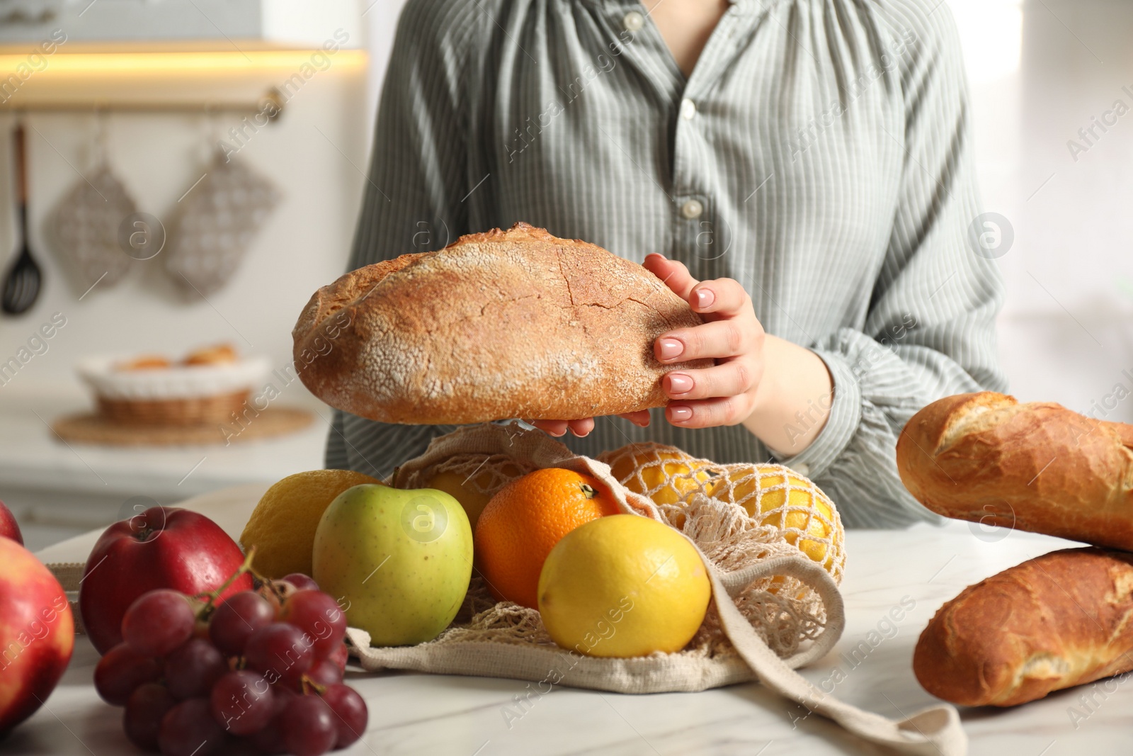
farther item, the woven placemat vs the lemon at [622, 587]: woven placemat
the surface at [773, 222] to the red apple at [153, 566] depth separation (centimetres): 39.5
range to the crusty bread crust at [490, 332] (centimetres): 72.0
distance from camera to the green apple at [394, 560] (centimetres): 70.0
